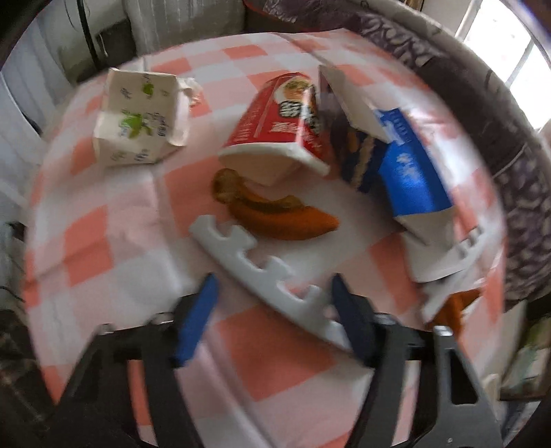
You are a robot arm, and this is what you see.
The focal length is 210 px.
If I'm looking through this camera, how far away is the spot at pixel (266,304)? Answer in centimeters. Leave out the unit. 12.4
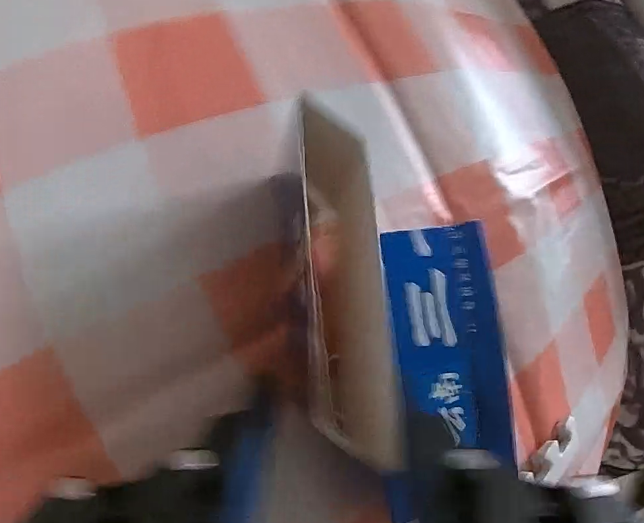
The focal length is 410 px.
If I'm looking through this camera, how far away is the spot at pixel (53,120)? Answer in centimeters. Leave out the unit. 12.0
